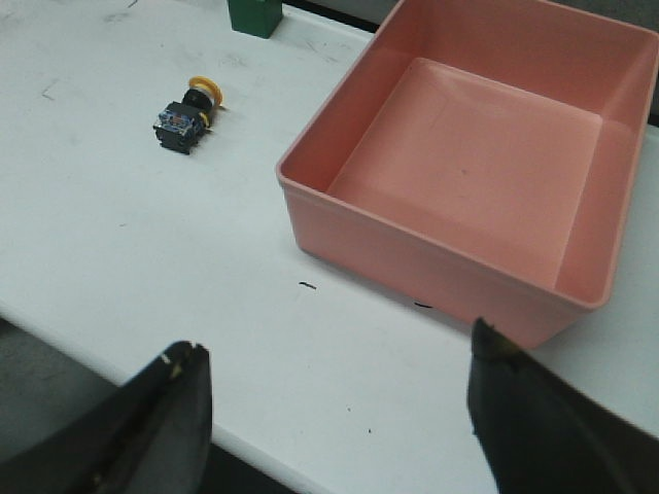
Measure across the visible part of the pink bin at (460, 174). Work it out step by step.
Actual size ~ 23.7 cm
Opposite edges: (319, 111), (628, 200)
Apparent size = sqrt((628 - 319)**2 + (200 - 111)**2) = 322 px
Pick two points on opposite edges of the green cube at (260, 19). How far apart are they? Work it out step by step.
Actual size ~ 5.9 cm
Opposite edges: (231, 19), (280, 19)
Apparent size = 280 - 231 = 49 px
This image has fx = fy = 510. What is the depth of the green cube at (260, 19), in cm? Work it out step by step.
Distance from the camera = focal length * actual size / apparent size = 510 * 5.9 / 49 = 61.4 cm
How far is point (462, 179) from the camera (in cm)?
49.5
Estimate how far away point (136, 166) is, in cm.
50.1
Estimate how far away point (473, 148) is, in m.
0.52
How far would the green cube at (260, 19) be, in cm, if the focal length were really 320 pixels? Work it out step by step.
Distance from the camera = focal length * actual size / apparent size = 320 * 5.9 / 49 = 38.5 cm
